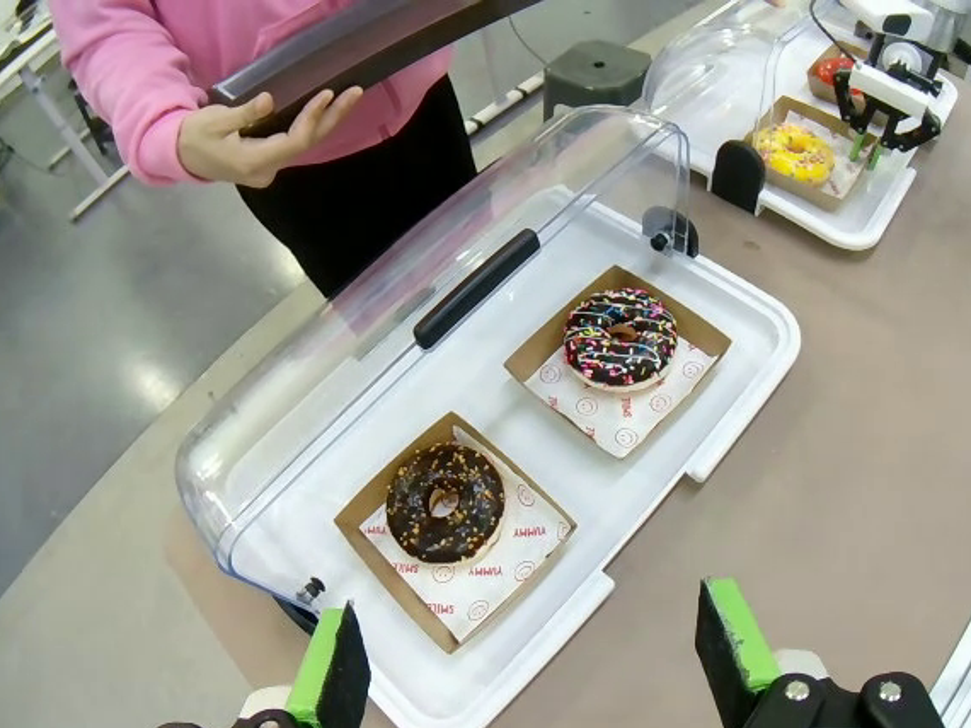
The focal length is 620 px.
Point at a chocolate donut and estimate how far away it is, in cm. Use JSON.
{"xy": [447, 469], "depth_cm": 46.7}
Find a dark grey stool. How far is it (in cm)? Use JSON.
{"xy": [598, 72], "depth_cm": 153.9}
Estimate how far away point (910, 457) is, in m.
0.447
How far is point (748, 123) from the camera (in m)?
0.528
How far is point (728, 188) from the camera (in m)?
0.578
